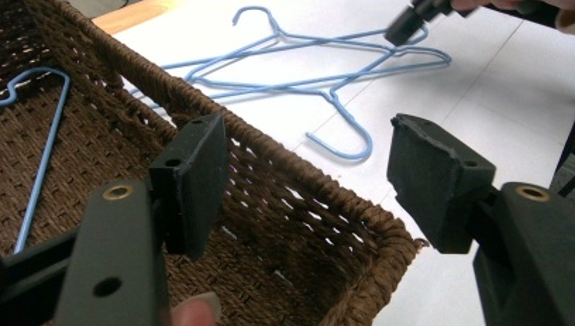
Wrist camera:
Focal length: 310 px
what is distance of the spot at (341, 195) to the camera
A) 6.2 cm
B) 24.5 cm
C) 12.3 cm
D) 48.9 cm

C)

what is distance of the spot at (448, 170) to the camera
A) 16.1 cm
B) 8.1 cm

B)

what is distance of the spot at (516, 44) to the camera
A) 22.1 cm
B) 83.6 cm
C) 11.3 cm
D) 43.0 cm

D)

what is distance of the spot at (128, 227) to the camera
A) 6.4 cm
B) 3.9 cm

A)

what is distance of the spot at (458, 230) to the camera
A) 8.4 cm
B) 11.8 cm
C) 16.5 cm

A)

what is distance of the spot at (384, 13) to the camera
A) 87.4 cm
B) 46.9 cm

B)

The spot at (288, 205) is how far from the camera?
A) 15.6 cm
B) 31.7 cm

A)

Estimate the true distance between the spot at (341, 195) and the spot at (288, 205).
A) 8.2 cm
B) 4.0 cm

B)

